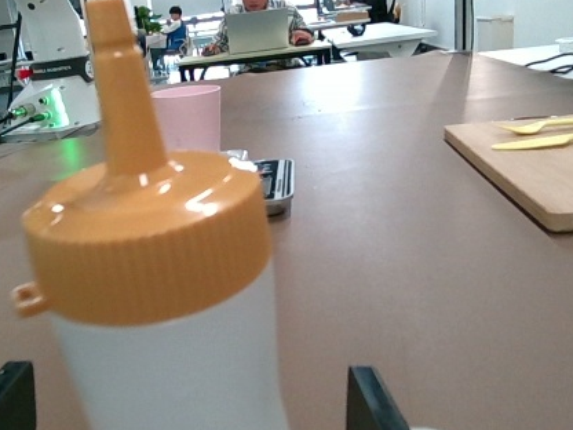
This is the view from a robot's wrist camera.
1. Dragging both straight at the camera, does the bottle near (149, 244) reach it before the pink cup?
Yes.
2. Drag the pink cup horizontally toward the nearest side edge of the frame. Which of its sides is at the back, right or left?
Right.
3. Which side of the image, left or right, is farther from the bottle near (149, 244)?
Right.
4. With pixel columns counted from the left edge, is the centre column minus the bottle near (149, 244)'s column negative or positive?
Positive.
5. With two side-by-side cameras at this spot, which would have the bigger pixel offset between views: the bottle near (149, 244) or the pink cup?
The bottle.
